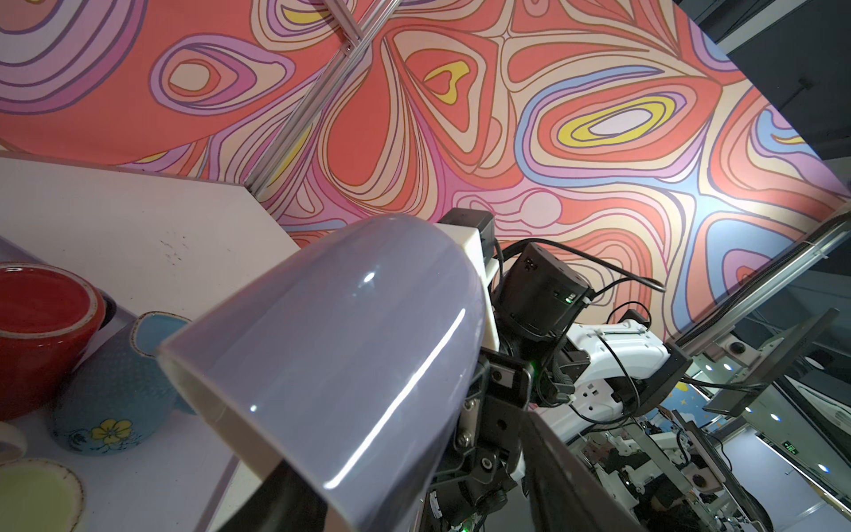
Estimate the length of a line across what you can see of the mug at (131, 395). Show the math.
Real size ≈ 8.6 cm
Edge pixels: (101, 346), (153, 432)
Size in pixels = √((153 - 101)² + (432 - 346)²) = 100 px
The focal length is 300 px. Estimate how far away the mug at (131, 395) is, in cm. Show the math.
Distance from the camera = focal length × real size / size in pixels = 300 × 8.6 / 100 = 25.8 cm
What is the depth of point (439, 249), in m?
0.11
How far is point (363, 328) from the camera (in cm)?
7.8
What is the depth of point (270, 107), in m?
0.69
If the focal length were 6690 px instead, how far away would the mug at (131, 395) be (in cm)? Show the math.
Distance from the camera = focal length × real size / size in pixels = 6690 × 8.6 / 100 = 575.3 cm
